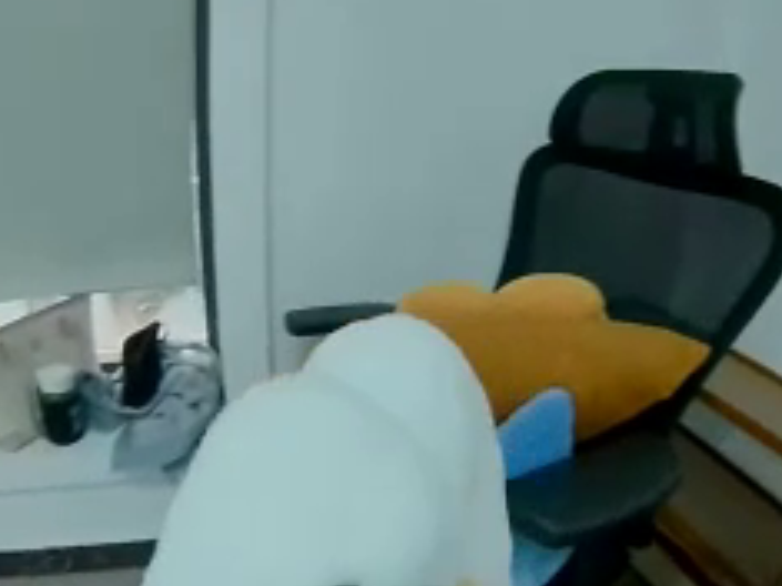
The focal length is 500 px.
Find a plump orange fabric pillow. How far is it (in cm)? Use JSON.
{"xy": [544, 331], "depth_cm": 43.0}
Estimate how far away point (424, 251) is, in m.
0.937
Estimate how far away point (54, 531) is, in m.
0.985
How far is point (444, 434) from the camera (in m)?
0.122
